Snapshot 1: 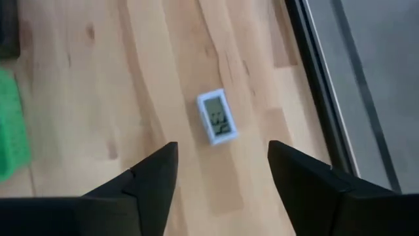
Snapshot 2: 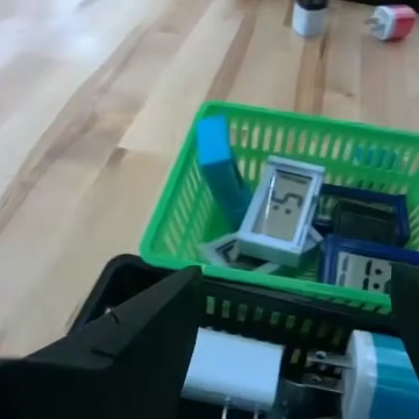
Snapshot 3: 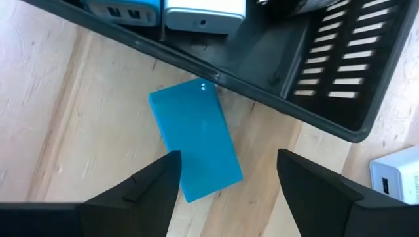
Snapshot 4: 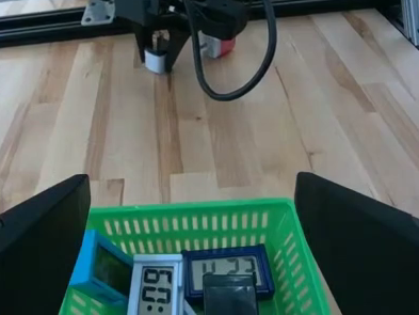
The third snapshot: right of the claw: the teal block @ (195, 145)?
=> nope
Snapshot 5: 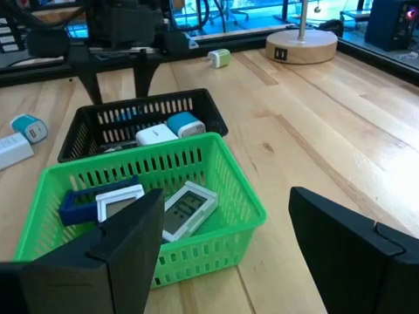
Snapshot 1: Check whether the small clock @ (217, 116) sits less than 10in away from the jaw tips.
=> yep
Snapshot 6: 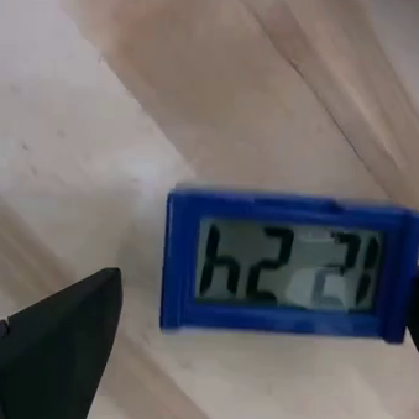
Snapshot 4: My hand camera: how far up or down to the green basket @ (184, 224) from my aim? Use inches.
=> 4in down
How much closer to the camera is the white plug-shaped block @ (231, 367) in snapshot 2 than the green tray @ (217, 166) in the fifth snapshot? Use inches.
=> 4in
